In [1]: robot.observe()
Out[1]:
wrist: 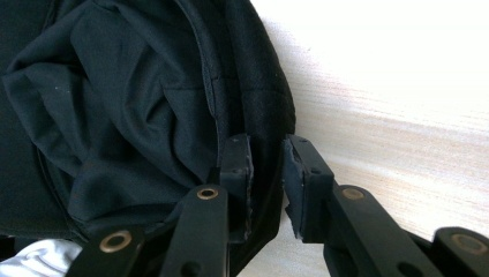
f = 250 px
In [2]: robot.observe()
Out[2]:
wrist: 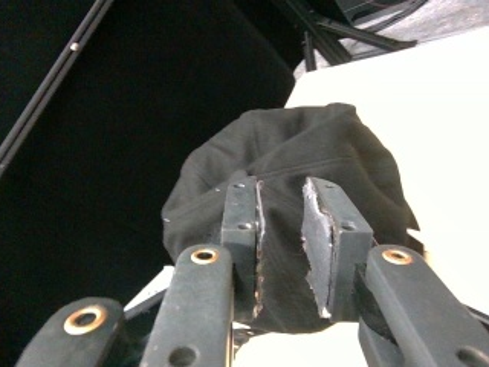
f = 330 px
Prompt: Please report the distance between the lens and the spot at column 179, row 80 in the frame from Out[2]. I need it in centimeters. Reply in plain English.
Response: It's roughly 126.2 cm from the lens.

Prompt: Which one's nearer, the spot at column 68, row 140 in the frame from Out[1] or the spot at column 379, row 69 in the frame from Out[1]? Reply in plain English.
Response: The spot at column 379, row 69 in the frame from Out[1] is nearer the lens.

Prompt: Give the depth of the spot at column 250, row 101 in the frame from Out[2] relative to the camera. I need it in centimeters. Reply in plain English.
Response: Close to 144.6 cm.

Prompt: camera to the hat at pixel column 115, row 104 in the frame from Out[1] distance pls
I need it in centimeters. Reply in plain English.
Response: Roughly 14.7 cm from the viewpoint.

